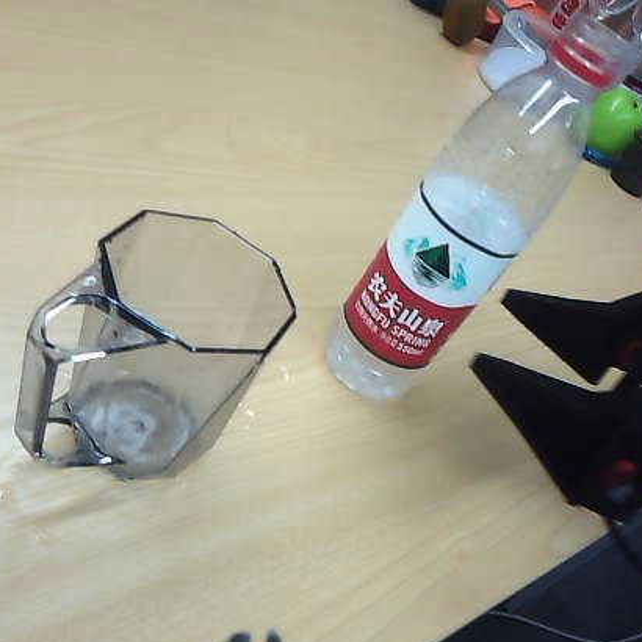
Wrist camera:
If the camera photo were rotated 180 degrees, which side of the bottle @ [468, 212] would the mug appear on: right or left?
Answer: right
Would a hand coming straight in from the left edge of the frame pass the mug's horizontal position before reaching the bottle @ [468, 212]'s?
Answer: yes
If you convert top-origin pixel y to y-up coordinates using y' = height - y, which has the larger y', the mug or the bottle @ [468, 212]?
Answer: the bottle
